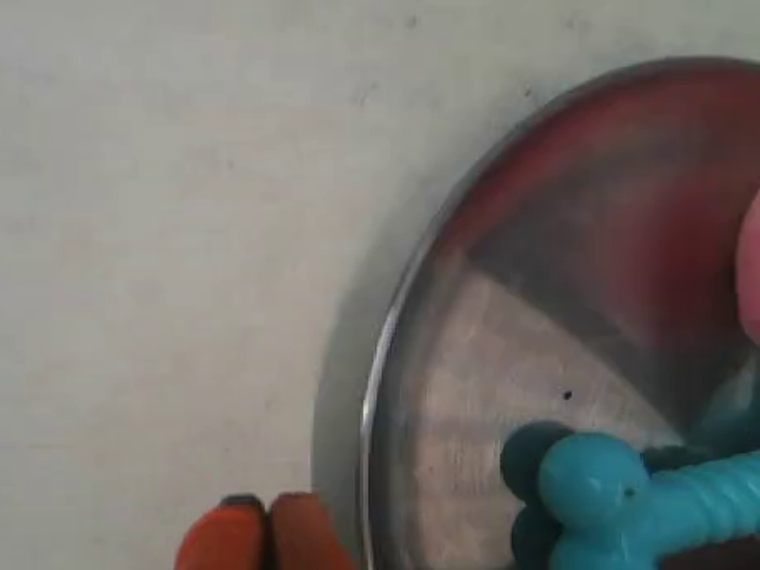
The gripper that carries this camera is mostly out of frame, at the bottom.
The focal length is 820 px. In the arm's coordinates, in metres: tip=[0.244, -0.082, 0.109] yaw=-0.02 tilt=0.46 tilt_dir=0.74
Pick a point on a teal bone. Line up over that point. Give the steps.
Teal bone: pixel (667, 515)
Going straight down, the gripper lands at: (126, 429)
Error right in the picture ~ 0.152 m
Error up in the picture ~ -0.027 m
Picture right, in the arm's axes = (cos(yaw), sin(yaw)) = (cos(-0.02), sin(-0.02)) = (1.000, -0.020)
Picture up, in the arm's axes = (-sin(yaw), cos(yaw)) = (0.020, 1.000)
Move = error right * picture right + error up * picture up = 0.152 * (1.000, -0.020) + (-0.027) * (0.020, 1.000) = (0.151, -0.030) m
Goal = tip + move = (0.244, -0.082) + (0.151, -0.030) = (0.395, -0.112) m
Length of the move = sqrt(0.151**2 + (-0.030)**2) = 0.154 m
Lined up before moving (within 0.02 m)? 0.154 >= 0.02, so no
